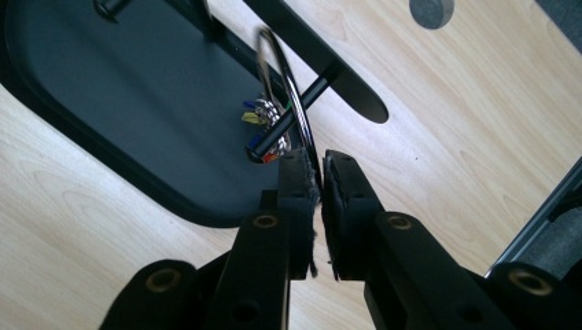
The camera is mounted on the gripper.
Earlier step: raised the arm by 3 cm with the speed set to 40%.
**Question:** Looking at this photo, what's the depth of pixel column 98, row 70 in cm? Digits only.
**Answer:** 26.9

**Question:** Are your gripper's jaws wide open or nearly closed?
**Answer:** They are nearly closed, with only a narrow gap between them.

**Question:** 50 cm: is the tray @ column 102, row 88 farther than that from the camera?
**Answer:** no

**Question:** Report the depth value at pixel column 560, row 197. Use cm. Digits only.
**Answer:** 115.3

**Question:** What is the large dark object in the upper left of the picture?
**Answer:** It is a black, tray-like base with rounded corners.

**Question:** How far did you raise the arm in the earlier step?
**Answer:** 3 cm

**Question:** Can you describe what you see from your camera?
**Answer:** My black gripper fingers are at a large metal ring, with small colourful items near a black peg on a dark stand, all over a light wood-grain surface.

